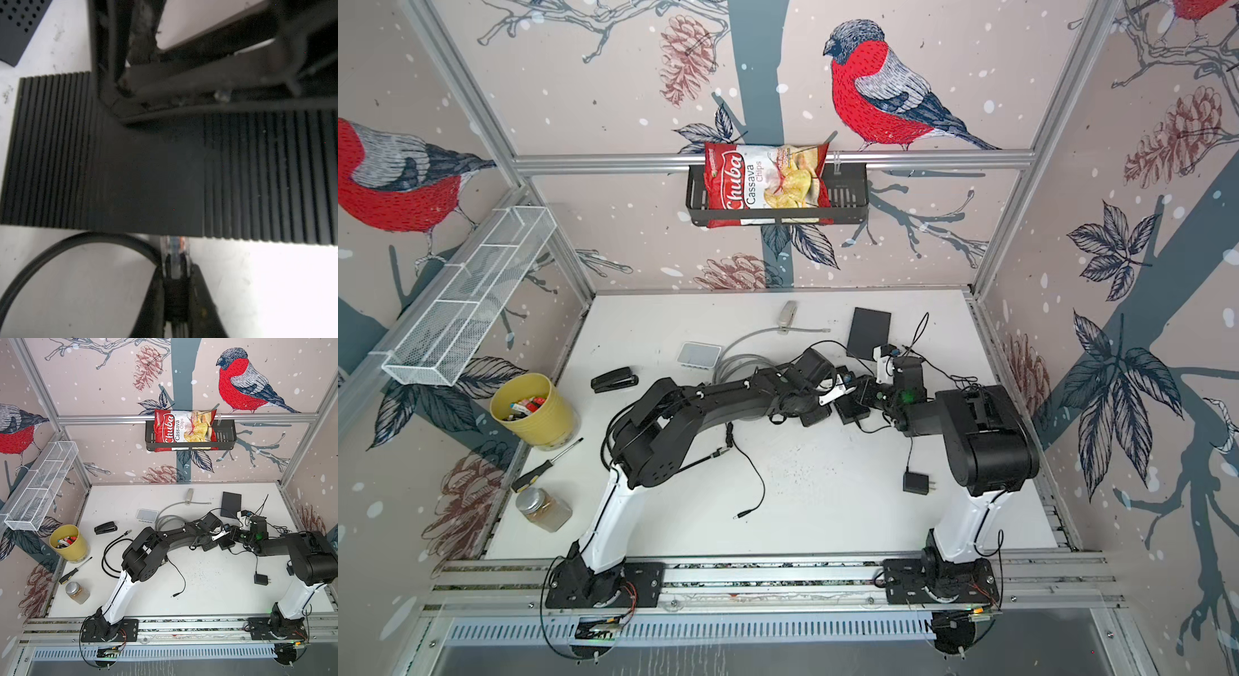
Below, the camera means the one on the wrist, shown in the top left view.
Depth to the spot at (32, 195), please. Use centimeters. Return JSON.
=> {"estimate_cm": 8.5}
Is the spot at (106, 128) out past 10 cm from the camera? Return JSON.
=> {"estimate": false}
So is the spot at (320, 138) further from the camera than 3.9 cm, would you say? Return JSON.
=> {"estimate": true}
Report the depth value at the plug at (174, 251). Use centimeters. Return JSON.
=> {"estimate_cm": 8.3}
